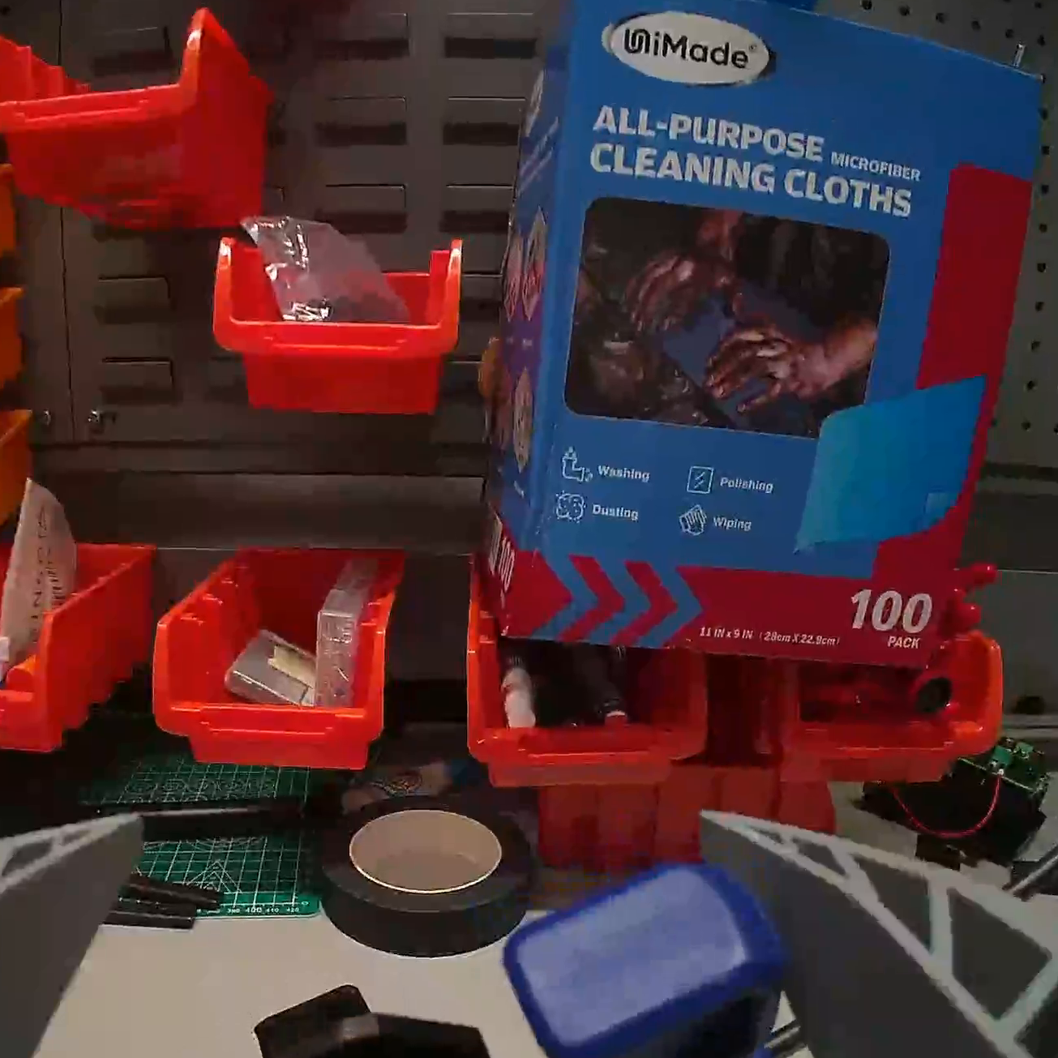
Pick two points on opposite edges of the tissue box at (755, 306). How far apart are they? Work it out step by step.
True span ~ 23.3 cm
Edges: (708, 651), (797, 10)
Apparent span = sqrt((797 - 708)**2 + (651 - 10)**2) = 647 px
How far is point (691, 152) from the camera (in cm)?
25.0
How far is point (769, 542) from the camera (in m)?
0.295
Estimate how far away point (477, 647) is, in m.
0.348
